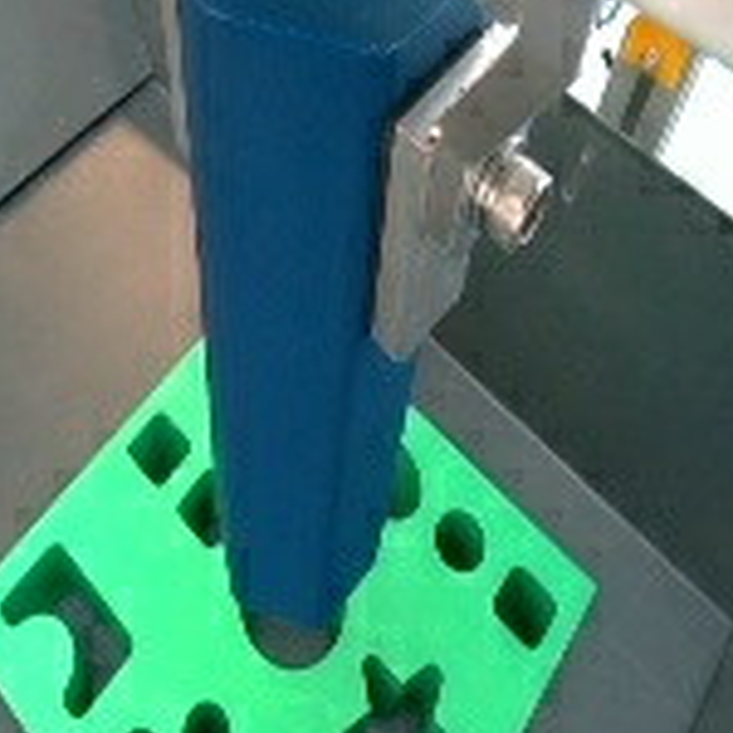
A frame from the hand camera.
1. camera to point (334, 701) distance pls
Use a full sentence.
The distance from the camera to point (334, 701) comes out to 36.4 centimeters.
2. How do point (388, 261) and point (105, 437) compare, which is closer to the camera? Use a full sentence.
Of point (388, 261) and point (105, 437), the shallower in depth is point (388, 261).
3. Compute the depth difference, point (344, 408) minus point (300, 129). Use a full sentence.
Point (344, 408) is farther from the camera than point (300, 129) by 3.6 centimeters.
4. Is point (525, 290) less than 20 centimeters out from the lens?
nope
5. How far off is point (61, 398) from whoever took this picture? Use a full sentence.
The range from the camera to point (61, 398) is 46.6 centimeters.
